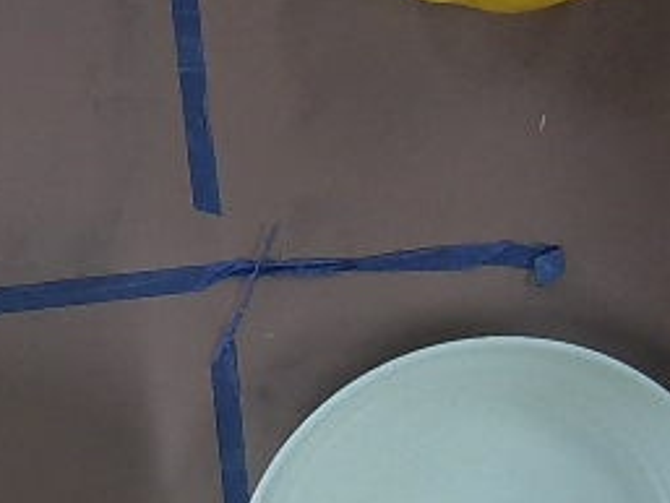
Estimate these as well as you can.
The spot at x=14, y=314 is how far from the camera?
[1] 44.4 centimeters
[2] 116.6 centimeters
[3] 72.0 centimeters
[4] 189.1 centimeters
[1]
